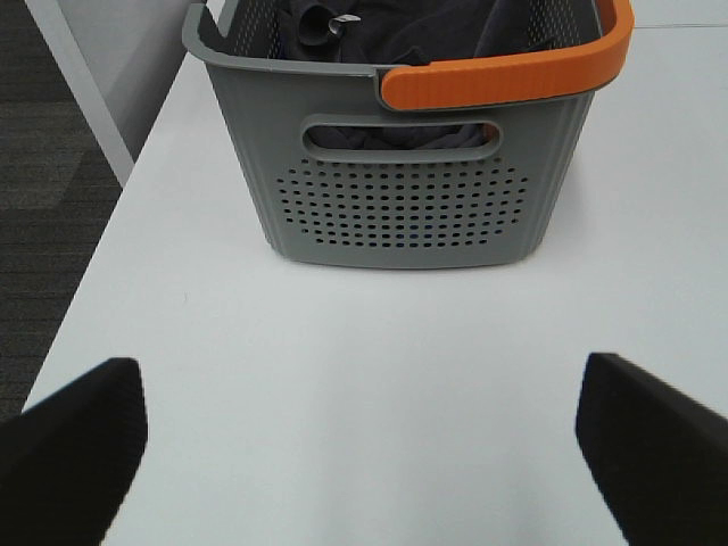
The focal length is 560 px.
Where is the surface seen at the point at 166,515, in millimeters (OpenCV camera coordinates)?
(-117, 160, 339)

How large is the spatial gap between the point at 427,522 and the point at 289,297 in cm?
18.9

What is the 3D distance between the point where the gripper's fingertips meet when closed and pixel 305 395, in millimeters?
275

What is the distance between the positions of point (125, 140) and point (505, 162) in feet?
1.394

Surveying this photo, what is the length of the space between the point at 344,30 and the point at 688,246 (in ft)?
1.152

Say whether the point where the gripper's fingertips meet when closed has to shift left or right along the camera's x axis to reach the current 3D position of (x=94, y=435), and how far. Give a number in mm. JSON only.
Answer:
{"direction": "left", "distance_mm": 47}

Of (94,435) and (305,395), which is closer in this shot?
(94,435)

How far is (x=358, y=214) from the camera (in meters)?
0.396

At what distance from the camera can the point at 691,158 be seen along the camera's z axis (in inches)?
20.27

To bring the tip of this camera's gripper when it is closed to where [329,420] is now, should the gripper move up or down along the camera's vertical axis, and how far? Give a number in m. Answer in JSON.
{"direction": "down", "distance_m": 0.082}

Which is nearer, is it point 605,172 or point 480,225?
point 480,225

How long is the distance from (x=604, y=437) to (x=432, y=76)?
0.747 feet

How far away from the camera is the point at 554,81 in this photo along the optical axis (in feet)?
1.000

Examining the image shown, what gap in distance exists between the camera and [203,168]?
54.4cm

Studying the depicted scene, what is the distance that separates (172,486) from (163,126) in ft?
1.229

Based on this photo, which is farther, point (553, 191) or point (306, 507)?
point (553, 191)

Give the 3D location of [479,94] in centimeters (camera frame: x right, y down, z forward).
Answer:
(6.4, -8.4, 30.7)

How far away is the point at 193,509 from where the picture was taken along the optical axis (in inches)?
13.43

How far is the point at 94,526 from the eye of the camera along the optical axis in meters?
0.100

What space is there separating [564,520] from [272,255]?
28.2 cm

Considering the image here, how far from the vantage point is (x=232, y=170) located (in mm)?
540

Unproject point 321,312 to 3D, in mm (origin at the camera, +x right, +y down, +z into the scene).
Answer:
(-31, 49, 428)

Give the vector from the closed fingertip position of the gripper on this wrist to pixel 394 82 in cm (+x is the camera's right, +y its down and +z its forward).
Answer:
(1.7, -12.1, 18.1)

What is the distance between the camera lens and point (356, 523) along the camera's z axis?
1.084 feet

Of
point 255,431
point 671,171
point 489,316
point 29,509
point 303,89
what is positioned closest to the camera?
point 29,509

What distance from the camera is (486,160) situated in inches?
13.89

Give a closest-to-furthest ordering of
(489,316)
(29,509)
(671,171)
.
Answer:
(29,509) → (489,316) → (671,171)
